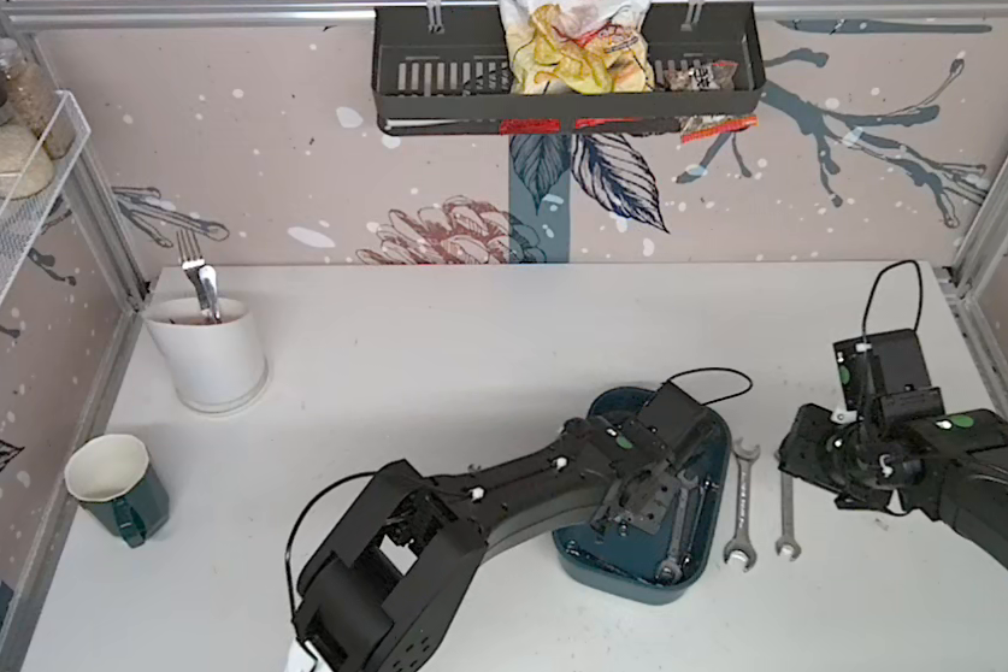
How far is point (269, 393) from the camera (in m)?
1.109
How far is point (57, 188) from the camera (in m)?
0.881
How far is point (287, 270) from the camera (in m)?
1.247
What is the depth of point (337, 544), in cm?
59.3
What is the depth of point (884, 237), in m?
1.234
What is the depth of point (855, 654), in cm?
88.9
